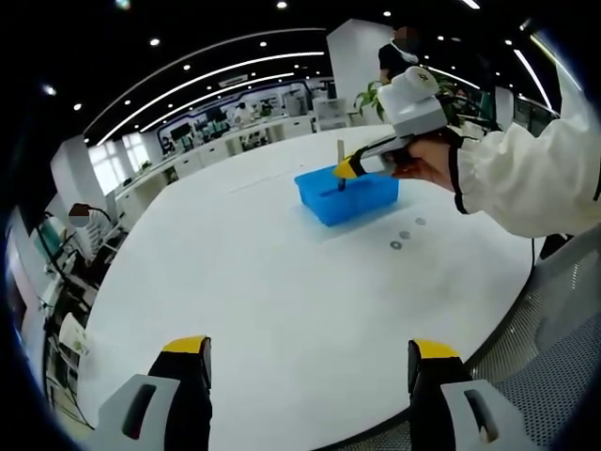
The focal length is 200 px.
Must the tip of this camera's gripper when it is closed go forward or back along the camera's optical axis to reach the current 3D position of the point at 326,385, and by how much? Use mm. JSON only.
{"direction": "forward", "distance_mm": 27}

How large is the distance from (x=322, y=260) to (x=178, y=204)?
22.98 inches

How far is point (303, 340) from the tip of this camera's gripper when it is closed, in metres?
0.077

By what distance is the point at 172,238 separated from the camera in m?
0.391

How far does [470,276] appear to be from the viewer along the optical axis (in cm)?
19.1

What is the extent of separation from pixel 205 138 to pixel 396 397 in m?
5.828

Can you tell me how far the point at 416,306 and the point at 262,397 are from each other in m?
0.181

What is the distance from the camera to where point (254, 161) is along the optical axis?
2.434ft

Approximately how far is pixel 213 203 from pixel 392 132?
0.921 metres

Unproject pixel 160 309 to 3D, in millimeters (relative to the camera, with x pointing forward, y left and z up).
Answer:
(232, 239, -104)

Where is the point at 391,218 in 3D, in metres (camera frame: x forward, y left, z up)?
(0.306, -0.130, 0.041)

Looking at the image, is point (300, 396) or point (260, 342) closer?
point (300, 396)

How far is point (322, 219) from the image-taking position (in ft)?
1.009

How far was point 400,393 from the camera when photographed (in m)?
0.122

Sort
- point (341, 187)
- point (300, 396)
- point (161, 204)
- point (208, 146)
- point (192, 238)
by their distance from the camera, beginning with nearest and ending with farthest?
point (300, 396), point (341, 187), point (192, 238), point (161, 204), point (208, 146)

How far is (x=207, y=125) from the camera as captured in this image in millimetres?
4076

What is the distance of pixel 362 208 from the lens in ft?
1.048

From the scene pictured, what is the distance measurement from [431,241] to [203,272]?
13.84 inches

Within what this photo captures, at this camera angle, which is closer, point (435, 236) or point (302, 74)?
point (435, 236)

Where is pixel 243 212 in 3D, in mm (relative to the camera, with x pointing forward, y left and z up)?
(405, 147, 66)

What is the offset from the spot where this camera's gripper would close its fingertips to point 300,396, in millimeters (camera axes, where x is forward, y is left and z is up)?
(22, 14, -77)

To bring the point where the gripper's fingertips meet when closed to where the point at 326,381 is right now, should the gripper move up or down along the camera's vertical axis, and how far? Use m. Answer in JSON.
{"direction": "down", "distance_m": 0.065}

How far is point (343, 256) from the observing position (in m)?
0.261

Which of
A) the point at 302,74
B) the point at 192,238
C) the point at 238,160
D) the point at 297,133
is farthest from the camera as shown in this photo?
the point at 302,74

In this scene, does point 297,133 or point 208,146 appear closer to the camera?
point 208,146

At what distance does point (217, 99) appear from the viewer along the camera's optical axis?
3799 millimetres

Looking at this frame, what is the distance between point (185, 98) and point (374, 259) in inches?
243.09
